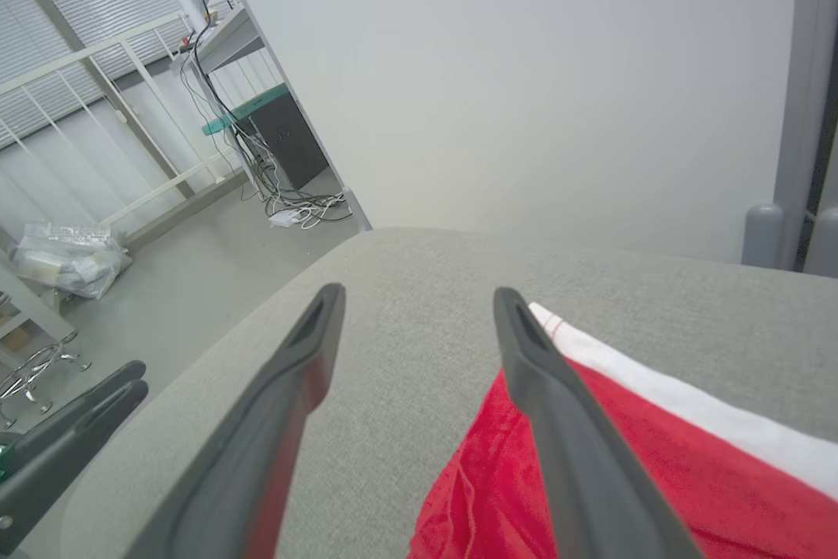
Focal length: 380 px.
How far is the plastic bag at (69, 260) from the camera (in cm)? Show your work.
Actual size ≈ 36.9 cm
Edge pixels: (61, 290), (80, 226)
Size in pixels = sqrt((80 - 61)^2 + (290 - 226)^2) = 67 px
Depth = focal length * actual size / size in pixels = 380 * 36.9 / 67 = 209.3 cm
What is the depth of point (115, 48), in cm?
202.9
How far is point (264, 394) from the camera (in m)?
0.073
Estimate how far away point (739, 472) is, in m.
0.167
